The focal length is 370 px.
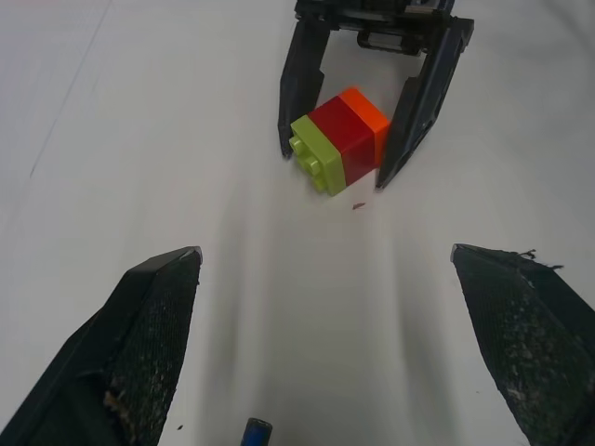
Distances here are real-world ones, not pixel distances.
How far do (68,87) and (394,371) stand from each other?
0.304m

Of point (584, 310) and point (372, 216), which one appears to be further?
point (372, 216)

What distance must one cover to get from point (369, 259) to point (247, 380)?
7.7 cm

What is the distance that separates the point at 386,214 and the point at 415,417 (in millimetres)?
89

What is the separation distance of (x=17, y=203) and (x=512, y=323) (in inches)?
11.05

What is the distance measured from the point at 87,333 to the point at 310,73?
0.578 feet

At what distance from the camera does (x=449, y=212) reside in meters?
0.174

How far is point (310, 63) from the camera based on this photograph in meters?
0.198

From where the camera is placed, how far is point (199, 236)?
0.651 ft

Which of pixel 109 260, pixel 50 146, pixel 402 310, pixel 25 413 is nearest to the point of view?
pixel 25 413

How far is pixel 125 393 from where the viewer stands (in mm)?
62

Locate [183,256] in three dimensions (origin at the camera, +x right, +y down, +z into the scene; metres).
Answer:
(-0.027, 0.007, 0.091)

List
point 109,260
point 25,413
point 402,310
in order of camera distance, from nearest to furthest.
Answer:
1. point 25,413
2. point 402,310
3. point 109,260

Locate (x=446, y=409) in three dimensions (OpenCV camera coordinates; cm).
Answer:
(5.9, 7.0, 14.2)

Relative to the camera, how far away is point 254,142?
0.710 ft

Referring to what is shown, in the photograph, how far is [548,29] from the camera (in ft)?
0.675

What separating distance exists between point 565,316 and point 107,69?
322 millimetres

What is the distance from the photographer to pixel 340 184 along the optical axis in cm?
18.7

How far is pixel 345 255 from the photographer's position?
6.98 inches

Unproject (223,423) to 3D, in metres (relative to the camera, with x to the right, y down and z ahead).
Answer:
(-0.030, 0.083, 0.157)

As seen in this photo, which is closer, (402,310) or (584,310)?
(584,310)

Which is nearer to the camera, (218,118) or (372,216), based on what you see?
(372,216)

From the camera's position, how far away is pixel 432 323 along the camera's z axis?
156 mm
